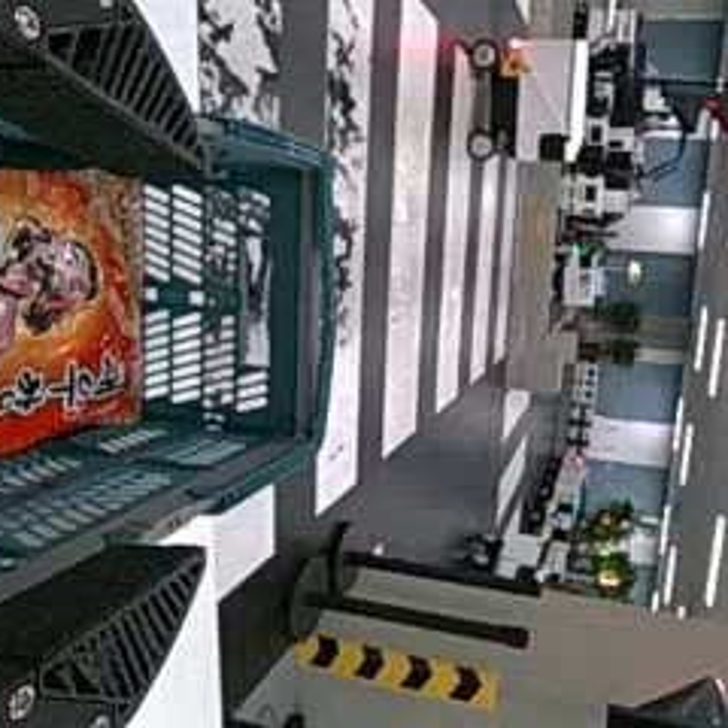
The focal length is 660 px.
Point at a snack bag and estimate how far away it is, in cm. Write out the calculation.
Pixel: (19, 238)
Edges: (21, 171), (21, 450)
Apparent size = 450 − 171 = 279 px
Actual size ≈ 15.2 cm
Distance = focal length × actual size ÷ apparent size = 660 × 15.2 ÷ 279 = 36.0 cm
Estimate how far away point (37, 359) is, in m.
0.35
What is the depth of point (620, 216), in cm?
1008.3
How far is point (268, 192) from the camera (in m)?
0.43
